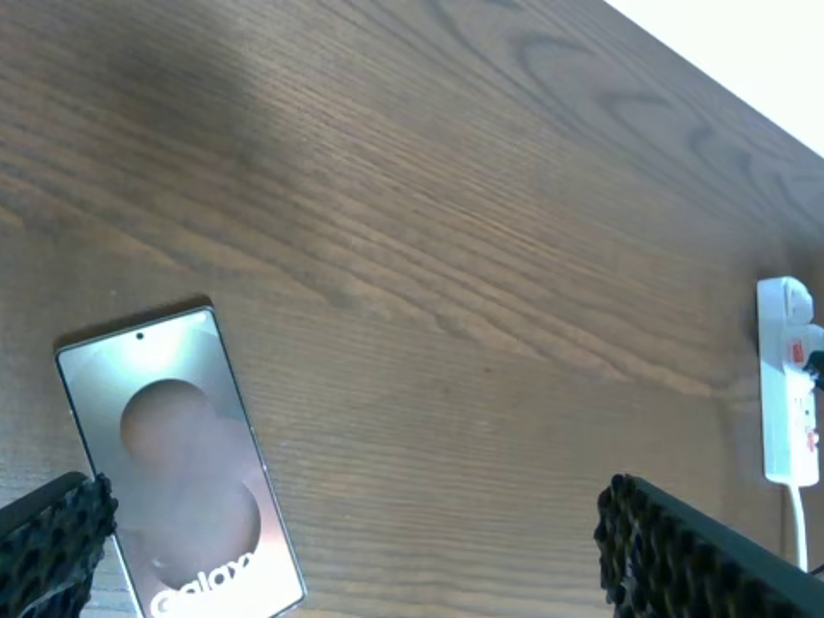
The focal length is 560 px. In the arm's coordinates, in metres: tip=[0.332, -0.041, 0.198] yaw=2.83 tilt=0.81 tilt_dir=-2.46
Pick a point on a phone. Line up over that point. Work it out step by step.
Phone: pixel (148, 375)
Where the gripper would land: (142, 448)
Offset right in the picture ~ -0.001 m
Offset up in the picture ~ 0.034 m
Picture right, in the arm's axes = (cos(yaw), sin(yaw)) = (cos(2.83), sin(2.83)) = (-0.952, 0.307)
Picture up, in the arm's axes = (-sin(yaw), cos(yaw)) = (-0.307, -0.952)
Move = offset right * picture right + offset up * picture up = -0.001 * (-0.952, 0.307) + 0.034 * (-0.307, -0.952) = (-0.009, -0.033) m
Goal = tip + move = (0.332, -0.041) + (-0.009, -0.033) = (0.323, -0.074) m
Length of the move = sqrt((-0.009)**2 + (-0.033)**2) = 0.034 m
Lined up to begin with (within 0.02 m)? 0.034 >= 0.02, so no
